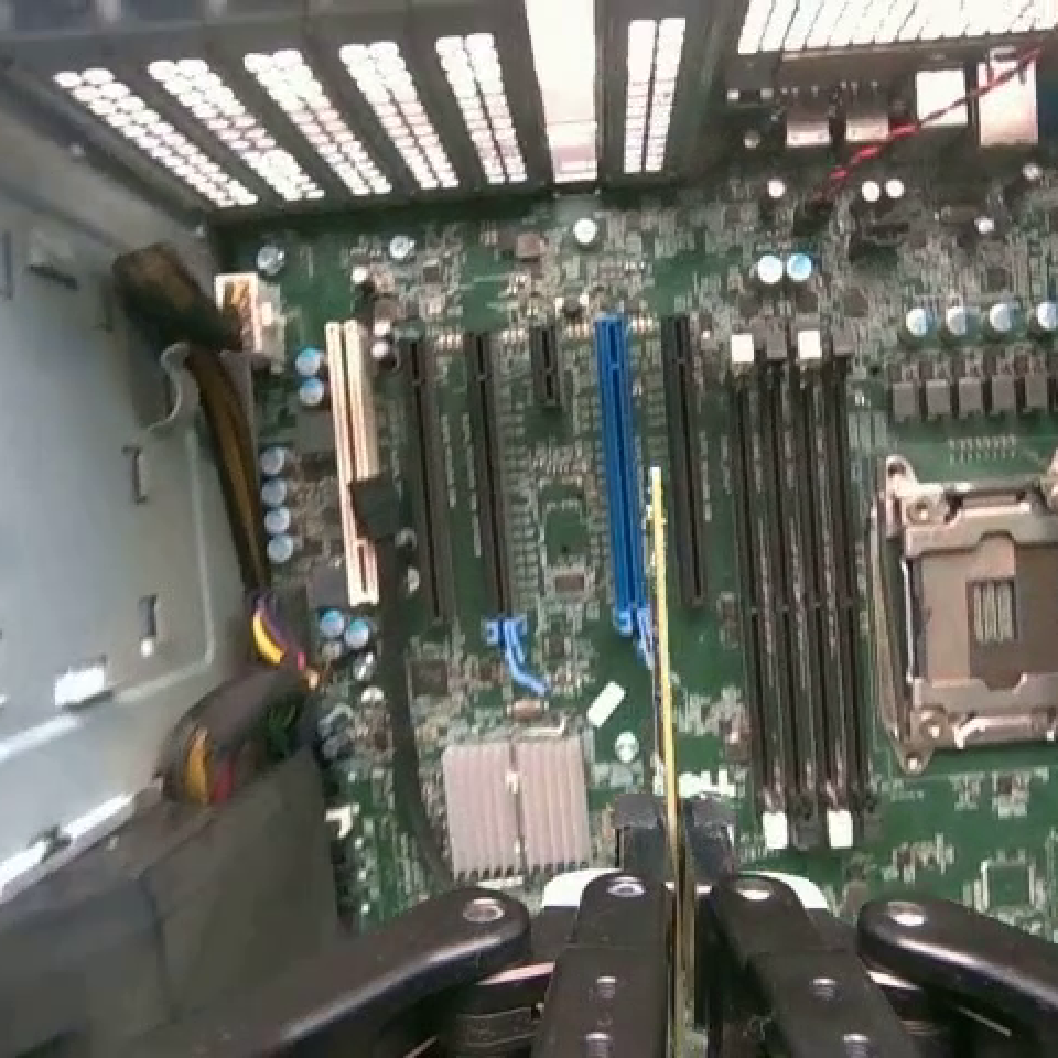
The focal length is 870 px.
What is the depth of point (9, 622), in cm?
16.8
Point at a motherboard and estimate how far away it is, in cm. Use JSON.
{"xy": [964, 627], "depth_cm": 27.6}
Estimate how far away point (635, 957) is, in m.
0.091
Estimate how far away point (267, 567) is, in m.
0.276
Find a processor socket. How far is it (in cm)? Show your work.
Position in the image: (990, 567)
Opposite edges: (983, 481), (1001, 743)
Apparent span = √((1001 − 983)² + (743 − 481)²) = 263 px
Actual span ≈ 8.4 cm
Depth = focal length × actual span / apparent span = 870 × 8.4 / 263 = 27.8 cm
